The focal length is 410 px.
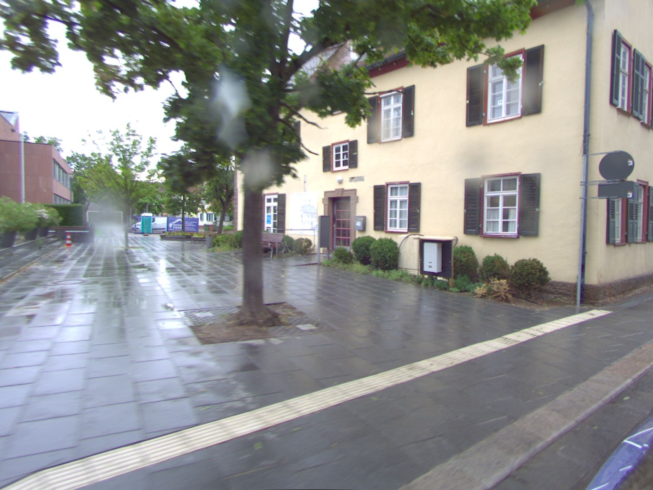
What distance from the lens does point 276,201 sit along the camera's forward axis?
19.1 metres

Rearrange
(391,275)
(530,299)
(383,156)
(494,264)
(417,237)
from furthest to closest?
(383,156) → (417,237) → (391,275) → (494,264) → (530,299)

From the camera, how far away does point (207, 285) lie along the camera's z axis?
9065 mm

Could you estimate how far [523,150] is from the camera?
10.3m

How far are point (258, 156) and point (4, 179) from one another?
3940cm

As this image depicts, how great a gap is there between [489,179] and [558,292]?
3.32m

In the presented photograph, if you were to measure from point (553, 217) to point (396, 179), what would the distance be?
196 inches

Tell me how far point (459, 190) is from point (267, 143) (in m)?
8.03

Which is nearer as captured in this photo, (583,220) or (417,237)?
(583,220)

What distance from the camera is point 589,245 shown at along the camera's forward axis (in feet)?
30.1

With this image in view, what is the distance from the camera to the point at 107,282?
915 centimetres

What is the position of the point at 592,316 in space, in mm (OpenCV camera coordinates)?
(4970, 1276, 7786)

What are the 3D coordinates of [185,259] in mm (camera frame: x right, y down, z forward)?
(-5023, 502, 14217)

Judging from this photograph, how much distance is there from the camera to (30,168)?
114 feet

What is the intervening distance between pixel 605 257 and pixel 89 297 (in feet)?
35.4

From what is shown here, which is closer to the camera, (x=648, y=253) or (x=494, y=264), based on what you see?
(x=494, y=264)

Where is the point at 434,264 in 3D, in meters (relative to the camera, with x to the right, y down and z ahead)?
(2.66, 0.46, 10.18)

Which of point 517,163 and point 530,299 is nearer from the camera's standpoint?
point 530,299

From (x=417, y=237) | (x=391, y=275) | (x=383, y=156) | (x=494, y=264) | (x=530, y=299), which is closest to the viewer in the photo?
(x=530, y=299)

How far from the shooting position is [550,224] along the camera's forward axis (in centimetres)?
989

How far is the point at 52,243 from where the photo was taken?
20.1m

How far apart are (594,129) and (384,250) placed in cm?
595

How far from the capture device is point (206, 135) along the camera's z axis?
14.8 ft
